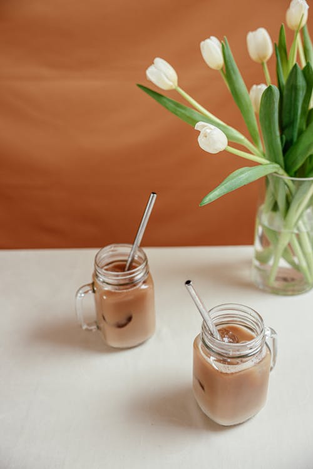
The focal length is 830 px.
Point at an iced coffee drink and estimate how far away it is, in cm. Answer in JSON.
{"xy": [231, 368], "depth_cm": 93.0}
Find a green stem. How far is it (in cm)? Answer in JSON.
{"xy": [218, 121], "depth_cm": 109.6}
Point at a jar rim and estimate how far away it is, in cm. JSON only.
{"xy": [241, 320], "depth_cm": 98.3}
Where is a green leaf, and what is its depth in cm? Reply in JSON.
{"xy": [240, 92], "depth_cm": 108.7}
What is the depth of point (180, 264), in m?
1.263
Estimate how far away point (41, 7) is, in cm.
137.1
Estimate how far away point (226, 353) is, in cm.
93.0
